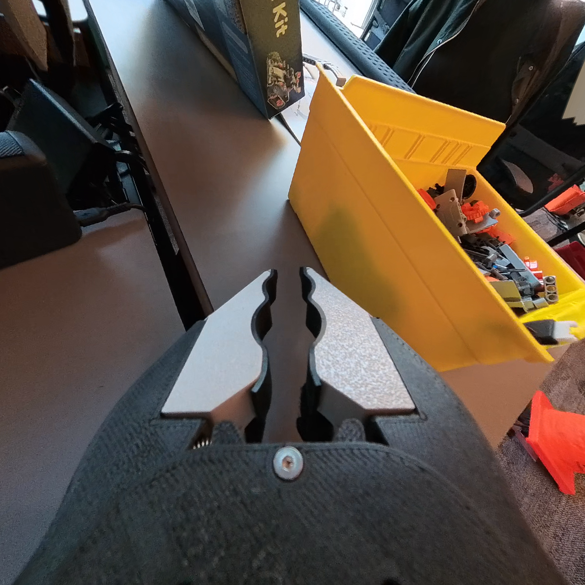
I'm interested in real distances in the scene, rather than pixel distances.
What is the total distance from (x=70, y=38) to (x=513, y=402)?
20.00 inches

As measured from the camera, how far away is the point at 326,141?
0.572 feet

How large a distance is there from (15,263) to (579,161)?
195.8cm

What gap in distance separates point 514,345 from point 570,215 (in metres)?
4.47

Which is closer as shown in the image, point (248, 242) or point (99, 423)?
point (99, 423)

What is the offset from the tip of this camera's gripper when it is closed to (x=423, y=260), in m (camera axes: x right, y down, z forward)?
(0.068, -0.003, -0.028)

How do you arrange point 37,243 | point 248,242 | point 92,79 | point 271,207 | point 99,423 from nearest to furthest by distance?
point 99,423 → point 37,243 → point 248,242 → point 271,207 → point 92,79

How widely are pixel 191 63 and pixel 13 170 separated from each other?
312 millimetres

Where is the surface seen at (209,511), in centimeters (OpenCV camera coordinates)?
(-1.5, 3.9, 4.4)

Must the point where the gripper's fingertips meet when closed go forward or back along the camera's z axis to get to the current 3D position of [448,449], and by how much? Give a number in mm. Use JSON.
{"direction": "back", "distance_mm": 97}

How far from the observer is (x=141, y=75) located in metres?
0.26

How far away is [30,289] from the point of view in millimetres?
133

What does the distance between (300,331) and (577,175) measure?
1840mm

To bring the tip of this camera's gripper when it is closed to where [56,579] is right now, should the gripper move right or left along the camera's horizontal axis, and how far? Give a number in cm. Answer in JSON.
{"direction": "left", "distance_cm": 3.4}

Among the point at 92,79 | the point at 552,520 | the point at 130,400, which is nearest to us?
the point at 130,400

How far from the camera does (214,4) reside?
24.4cm

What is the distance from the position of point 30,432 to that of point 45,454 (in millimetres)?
12

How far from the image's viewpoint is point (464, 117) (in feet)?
0.83

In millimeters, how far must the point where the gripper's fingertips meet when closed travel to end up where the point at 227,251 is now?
64

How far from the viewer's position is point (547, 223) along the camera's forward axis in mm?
2657

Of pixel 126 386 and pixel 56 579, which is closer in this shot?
pixel 56 579

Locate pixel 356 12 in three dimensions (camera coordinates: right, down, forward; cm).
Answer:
(85.4, -374.9, 328.4)

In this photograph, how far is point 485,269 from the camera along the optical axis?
0.772 feet

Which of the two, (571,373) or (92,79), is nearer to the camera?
(92,79)

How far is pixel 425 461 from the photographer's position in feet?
0.18

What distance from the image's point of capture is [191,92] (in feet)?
0.92

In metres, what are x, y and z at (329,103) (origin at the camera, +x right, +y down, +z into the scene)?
(0.024, -0.124, 0.162)
